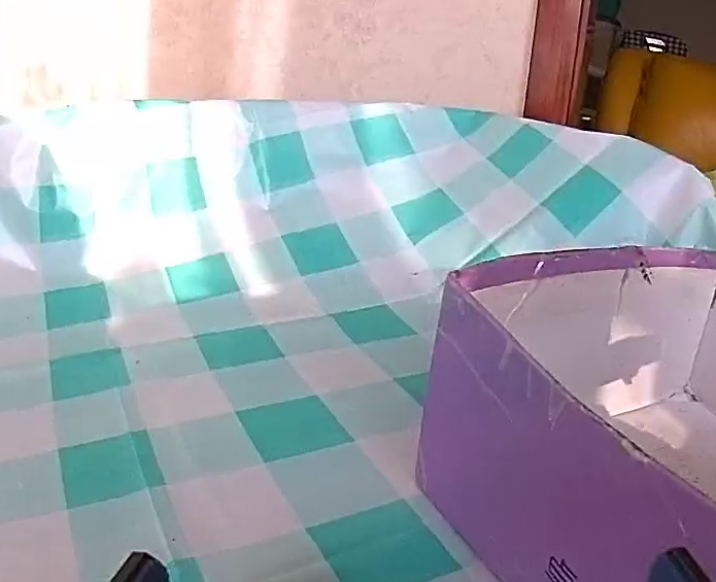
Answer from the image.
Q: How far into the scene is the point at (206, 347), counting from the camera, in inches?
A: That's 18.2 inches.
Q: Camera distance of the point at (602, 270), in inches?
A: Somewhere near 14.3 inches.
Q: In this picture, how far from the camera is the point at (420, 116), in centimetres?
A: It's about 69.1 centimetres away.
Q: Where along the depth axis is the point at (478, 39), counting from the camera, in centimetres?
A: It's 85.2 centimetres away.
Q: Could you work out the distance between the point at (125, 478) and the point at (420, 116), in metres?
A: It's about 0.514 metres.
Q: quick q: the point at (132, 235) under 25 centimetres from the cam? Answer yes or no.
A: No.
